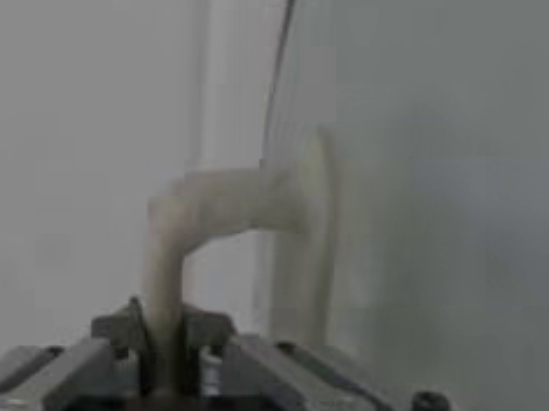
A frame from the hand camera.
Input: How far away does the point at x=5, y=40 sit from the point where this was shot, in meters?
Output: 0.48 meters
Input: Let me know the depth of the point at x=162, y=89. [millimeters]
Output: 531 millimeters
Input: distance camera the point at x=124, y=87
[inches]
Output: 20 inches
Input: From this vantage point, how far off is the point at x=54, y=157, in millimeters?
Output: 515 millimeters
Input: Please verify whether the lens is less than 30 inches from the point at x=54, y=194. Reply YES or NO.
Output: YES
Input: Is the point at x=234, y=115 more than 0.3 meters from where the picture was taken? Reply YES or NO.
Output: YES
